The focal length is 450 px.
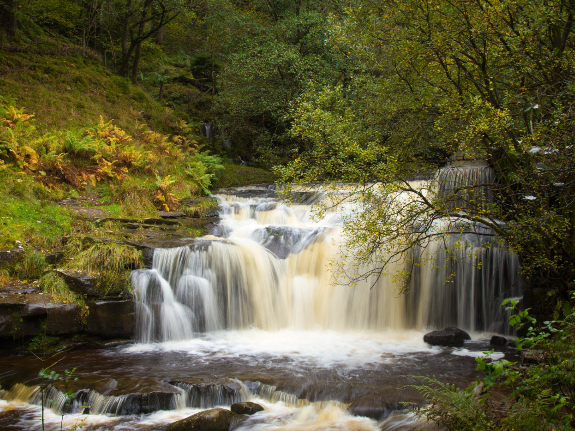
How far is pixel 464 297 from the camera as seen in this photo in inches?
420

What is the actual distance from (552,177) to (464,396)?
3909 mm

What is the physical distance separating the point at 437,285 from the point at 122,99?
15513 millimetres

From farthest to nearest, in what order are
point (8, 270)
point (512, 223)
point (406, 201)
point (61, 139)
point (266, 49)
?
point (266, 49)
point (61, 139)
point (406, 201)
point (8, 270)
point (512, 223)

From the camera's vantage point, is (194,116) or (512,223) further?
(194,116)

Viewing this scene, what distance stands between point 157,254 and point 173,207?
3898mm

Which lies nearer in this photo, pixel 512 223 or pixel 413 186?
pixel 512 223

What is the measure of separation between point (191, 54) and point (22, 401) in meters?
26.9

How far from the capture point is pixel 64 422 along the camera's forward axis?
6062 mm

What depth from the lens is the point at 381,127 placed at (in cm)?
1111

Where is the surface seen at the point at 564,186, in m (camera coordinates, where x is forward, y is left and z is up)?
(5.73, -3.33, 0.36)

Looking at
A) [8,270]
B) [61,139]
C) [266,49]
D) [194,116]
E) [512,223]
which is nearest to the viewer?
[512,223]

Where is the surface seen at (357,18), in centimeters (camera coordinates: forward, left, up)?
(1061, -162, 458)

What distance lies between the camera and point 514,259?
10.5m

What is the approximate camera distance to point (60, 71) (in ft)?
59.5

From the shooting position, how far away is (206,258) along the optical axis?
10.8 metres

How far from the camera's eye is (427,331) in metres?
10.6

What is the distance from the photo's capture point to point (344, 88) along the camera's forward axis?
1865 centimetres

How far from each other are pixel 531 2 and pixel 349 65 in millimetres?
10475

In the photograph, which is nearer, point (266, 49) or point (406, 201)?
point (406, 201)

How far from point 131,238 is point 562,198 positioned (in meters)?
9.05

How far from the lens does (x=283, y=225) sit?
13090 mm

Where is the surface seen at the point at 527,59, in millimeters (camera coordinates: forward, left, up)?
(7780, -3943, 2579)
